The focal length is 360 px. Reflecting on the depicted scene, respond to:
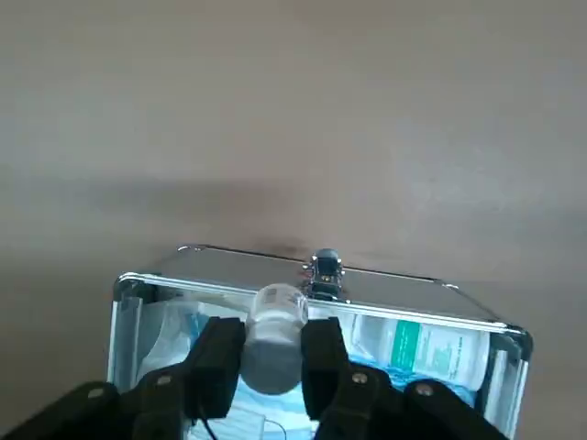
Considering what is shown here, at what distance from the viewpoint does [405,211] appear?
320 millimetres

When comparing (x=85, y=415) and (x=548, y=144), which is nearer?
(x=85, y=415)

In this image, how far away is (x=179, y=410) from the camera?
0.276 ft

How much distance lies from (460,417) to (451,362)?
0.507 ft

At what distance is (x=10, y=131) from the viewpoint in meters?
0.330

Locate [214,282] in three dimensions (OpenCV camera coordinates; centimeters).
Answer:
(-5.1, 3.6, 21.9)

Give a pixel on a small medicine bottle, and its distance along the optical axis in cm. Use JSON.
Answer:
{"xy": [275, 332], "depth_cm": 12.9}

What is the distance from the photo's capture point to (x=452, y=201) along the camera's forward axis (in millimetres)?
317

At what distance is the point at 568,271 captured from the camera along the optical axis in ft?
1.044

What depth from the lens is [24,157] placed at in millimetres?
331

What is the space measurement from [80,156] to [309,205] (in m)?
0.219

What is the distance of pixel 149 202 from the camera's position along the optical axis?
32.9cm

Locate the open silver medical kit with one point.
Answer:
(384, 275)

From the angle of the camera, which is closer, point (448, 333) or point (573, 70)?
point (448, 333)

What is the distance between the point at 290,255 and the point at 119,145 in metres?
0.188

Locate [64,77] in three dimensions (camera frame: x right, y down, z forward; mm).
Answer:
(-213, -135, 323)

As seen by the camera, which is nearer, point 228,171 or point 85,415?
point 85,415

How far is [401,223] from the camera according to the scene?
1.053 feet

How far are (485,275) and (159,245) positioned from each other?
0.303 m
